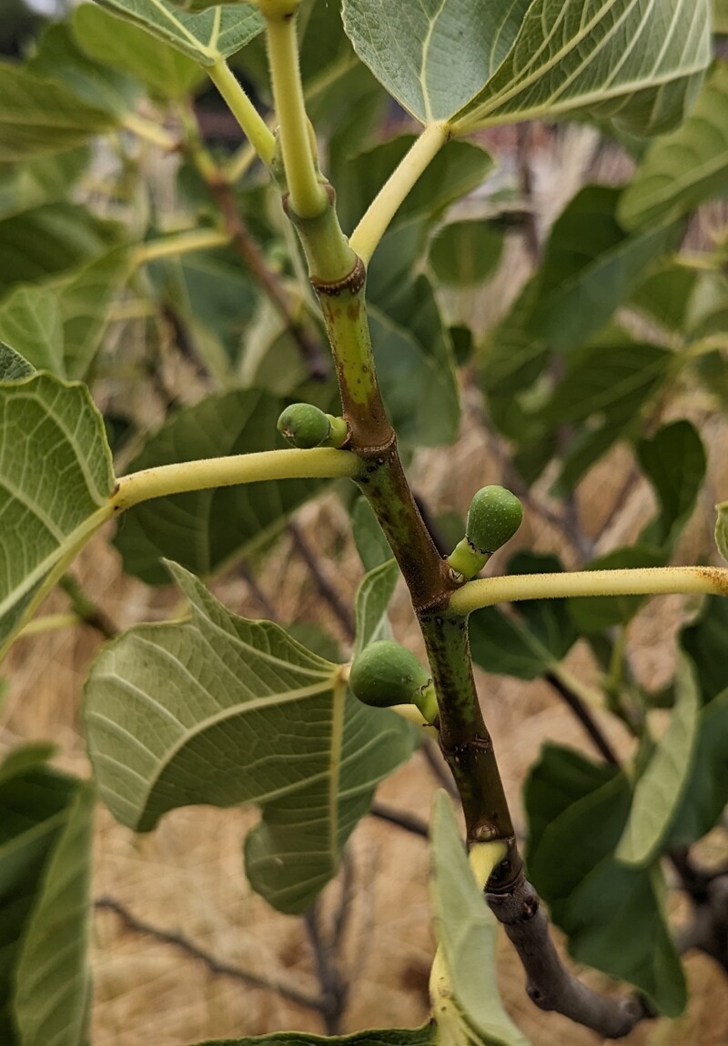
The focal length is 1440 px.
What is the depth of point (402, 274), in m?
0.434
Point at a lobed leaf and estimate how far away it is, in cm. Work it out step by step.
Location: (238, 738)
Edge pixels: (104, 653), (361, 813)
Span in pixels = sqrt((361 - 104)^2 + (813 - 653)^2) = 303 px
Physical span: about 7.0 cm
Depth = focal length * physical span / span in pixels = 1440 * 7.0 / 303 = 33.3 cm
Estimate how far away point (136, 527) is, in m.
0.449
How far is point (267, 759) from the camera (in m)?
0.335
